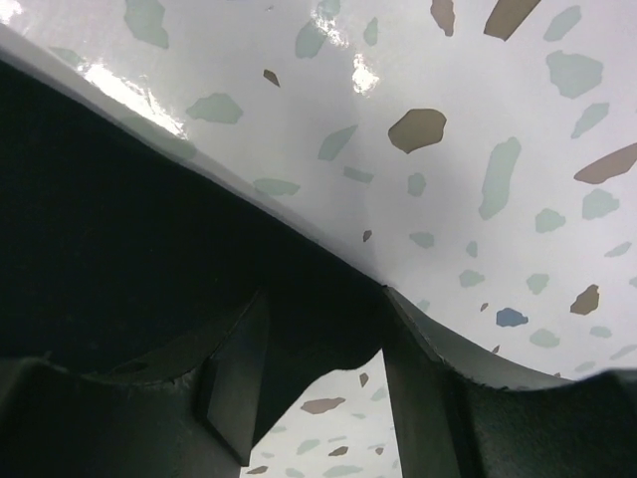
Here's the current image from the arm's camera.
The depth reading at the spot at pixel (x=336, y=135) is 4.9 inches.
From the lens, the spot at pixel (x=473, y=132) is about 5.1 inches away.
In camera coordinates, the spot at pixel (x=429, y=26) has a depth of 4.3 inches.
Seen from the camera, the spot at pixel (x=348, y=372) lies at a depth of 7.5 inches.
